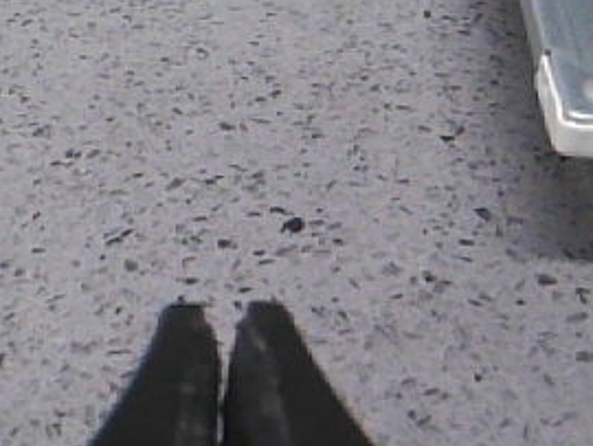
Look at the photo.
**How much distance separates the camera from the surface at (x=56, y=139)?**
21.5 centimeters

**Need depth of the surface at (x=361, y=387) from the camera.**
17.5 centimeters

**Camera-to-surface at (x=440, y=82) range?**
23.6 centimeters

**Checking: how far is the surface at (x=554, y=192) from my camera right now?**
21.0 centimeters

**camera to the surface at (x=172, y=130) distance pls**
21.9 centimeters

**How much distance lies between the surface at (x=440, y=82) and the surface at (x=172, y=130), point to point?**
6.0 centimeters

